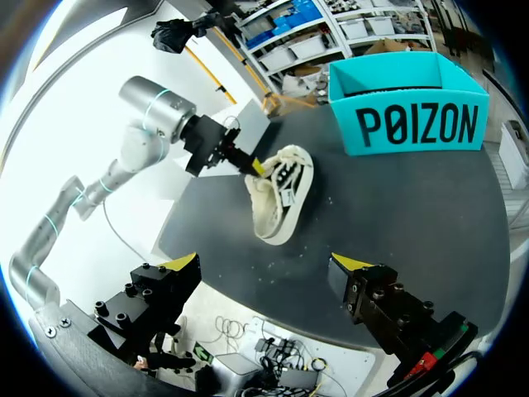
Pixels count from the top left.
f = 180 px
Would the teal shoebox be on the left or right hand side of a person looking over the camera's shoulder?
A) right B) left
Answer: A
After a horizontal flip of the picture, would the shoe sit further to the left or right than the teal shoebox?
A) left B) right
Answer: B
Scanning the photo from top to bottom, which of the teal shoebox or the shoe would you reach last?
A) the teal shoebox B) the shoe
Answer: B
